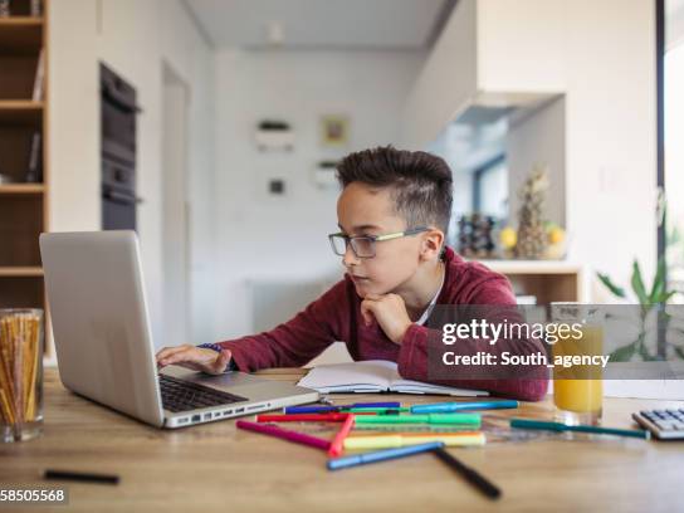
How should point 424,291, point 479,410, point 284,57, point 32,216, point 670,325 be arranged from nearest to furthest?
point 479,410, point 424,291, point 670,325, point 32,216, point 284,57

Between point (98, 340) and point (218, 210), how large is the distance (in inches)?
190

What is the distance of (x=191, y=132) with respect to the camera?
4.90 metres

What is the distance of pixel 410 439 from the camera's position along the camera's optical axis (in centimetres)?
73

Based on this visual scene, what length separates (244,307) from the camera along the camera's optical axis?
18.5 ft

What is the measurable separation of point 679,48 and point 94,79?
279cm

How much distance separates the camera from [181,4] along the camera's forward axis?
449cm

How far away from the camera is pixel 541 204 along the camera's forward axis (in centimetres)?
277

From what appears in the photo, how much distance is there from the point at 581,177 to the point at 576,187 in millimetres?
51

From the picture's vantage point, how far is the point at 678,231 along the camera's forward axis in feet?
10.9

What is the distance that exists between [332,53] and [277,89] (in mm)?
582

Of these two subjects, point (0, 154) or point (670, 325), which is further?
point (0, 154)

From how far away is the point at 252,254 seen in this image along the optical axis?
5.66m

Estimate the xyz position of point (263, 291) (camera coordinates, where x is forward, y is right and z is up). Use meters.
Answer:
(5.62, -0.69, -0.30)

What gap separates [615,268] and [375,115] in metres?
3.17

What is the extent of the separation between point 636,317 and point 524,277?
60 cm

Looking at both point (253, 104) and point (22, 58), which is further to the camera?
point (253, 104)

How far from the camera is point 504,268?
2601 mm

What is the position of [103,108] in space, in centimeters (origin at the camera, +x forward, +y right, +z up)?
(308, -113, 70)

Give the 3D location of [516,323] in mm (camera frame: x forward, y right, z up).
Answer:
(1124, 307, -119)

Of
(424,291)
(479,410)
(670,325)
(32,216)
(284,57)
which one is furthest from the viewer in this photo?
(284,57)

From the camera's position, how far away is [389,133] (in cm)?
566

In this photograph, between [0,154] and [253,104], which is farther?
[253,104]
